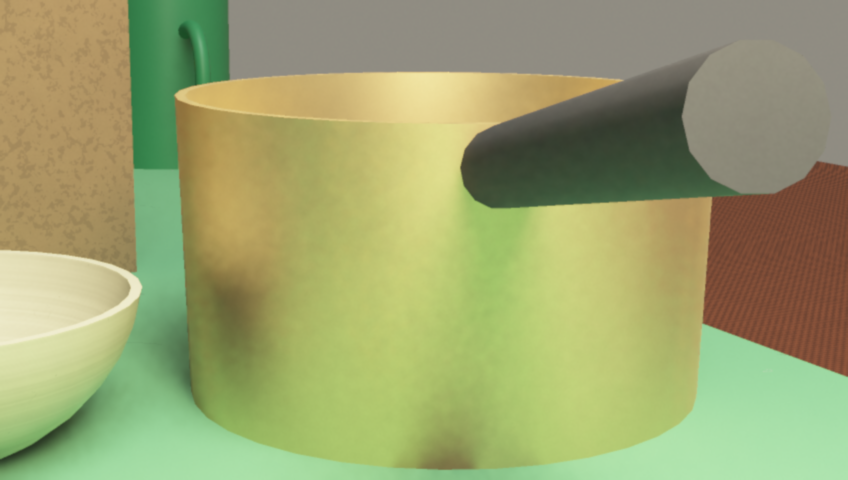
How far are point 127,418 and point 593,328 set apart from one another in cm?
14.5

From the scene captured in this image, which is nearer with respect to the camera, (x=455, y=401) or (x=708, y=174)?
(x=708, y=174)

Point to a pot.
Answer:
(453,289)

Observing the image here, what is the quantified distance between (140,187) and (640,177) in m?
0.654

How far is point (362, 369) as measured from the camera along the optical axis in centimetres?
37.4

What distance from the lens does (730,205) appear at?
16.806ft

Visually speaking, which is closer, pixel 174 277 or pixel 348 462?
pixel 348 462

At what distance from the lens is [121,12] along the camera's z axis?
23.18 inches

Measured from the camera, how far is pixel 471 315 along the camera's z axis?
14.47 inches

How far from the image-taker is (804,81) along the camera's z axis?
19.4 cm

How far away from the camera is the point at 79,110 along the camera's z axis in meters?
0.586

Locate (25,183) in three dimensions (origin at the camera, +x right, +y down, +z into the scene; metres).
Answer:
(-0.167, -0.024, 0.578)

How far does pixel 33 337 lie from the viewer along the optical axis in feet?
1.126

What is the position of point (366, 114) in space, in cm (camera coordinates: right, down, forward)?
(-2.2, -4.7, 51.7)

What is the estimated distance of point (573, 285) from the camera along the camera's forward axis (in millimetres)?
373

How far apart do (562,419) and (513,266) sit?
0.047 meters

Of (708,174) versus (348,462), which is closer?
(708,174)

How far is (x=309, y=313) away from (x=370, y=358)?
21 millimetres
